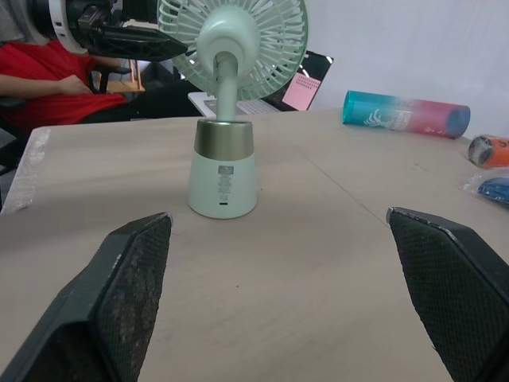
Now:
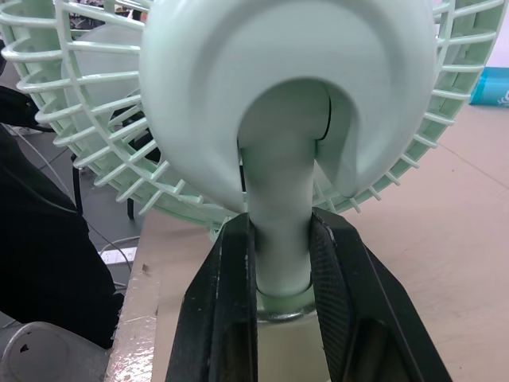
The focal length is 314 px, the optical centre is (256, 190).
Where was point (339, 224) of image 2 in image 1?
on the gripper
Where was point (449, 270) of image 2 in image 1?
[315, 303]
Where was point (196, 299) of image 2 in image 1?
on the gripper
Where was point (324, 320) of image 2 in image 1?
on the gripper
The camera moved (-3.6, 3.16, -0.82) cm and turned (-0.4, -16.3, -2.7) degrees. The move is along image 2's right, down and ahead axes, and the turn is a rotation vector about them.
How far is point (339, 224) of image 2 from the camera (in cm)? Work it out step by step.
Match in image 1: it moves with the camera, so can't triangulate
Depth: about 7.8 cm
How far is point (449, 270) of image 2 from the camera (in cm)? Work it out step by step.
Match in image 1: (315, 303)
Lens distortion: small
Corrected for the turn = (315, 303) rotated by (0.4, 16.3, 2.7) degrees = (409, 317)
Parallax in y = 317 - 270 = 47 px
Pixels from centre = 317 - 190 = 127 px
Depth = (focal length * move down - pixels from centre * move ahead) / parallax = (314 * 3.16 - 127 * (-0.82)) / 47 = (992.24 - (-104.14)) / 47 = 1096.38 / 47 = 23.3 cm
